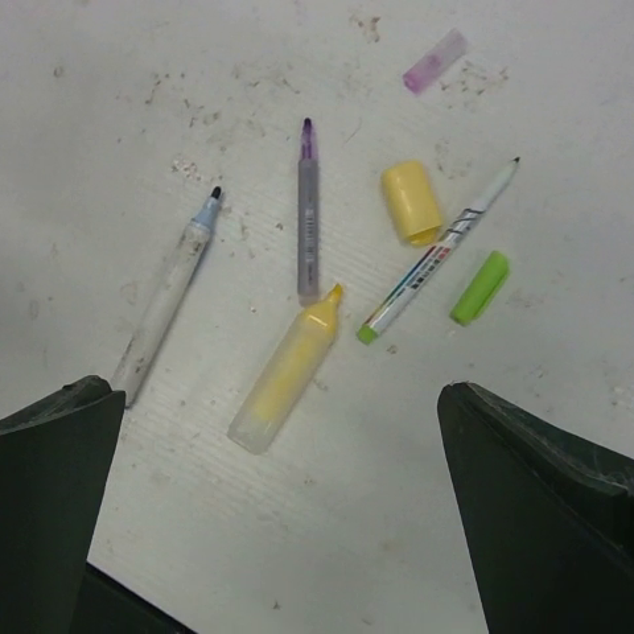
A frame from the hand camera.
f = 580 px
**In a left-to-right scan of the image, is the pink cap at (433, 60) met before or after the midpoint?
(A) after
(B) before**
A

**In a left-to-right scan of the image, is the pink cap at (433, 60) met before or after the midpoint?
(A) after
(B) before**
A

